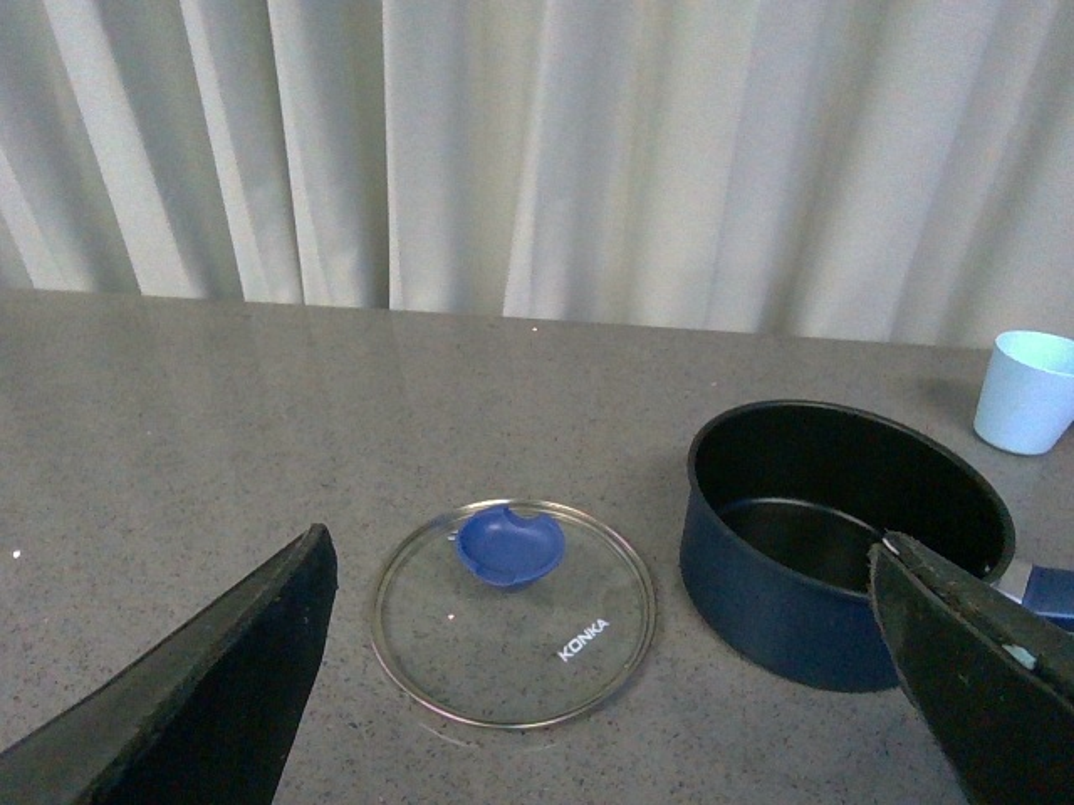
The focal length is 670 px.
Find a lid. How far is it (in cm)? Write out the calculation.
Location: (512, 612)
Edges: (371, 614), (656, 614)
Size in the image = 656 - 371 = 285 px
Real size ~ 16.7 cm
Depth = focal length * real size / size in the image = 670 * 16.7 / 285 = 39.3 cm
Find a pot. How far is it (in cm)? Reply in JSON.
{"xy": [839, 537], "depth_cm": 45.1}
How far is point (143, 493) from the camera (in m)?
0.485
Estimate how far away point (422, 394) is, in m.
0.609
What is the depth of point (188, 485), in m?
0.493
